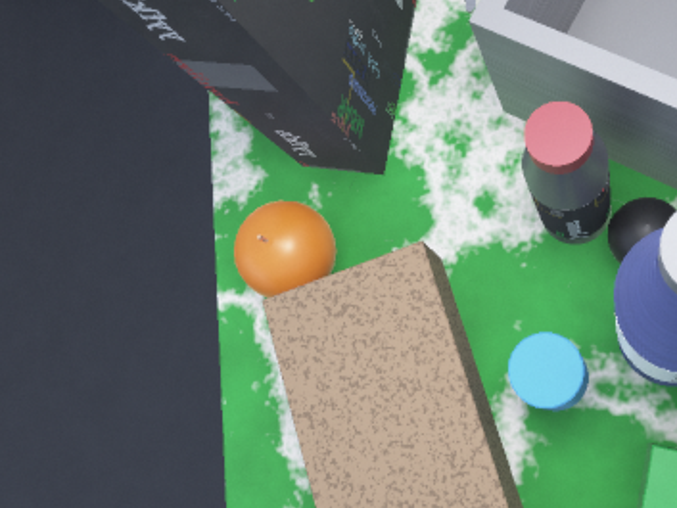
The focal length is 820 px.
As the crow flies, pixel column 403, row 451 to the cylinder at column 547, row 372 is 3.4 inches.
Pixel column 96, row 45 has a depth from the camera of 61.0 inches.
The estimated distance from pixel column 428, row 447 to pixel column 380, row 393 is 1.5 inches.
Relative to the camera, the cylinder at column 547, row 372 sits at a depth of 16.1 inches.
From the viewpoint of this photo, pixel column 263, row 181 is 21.7 inches away.
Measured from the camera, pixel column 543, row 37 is 15.0 inches away.
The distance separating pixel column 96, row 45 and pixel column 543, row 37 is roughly 51.6 inches.
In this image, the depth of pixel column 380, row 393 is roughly 17.4 inches.
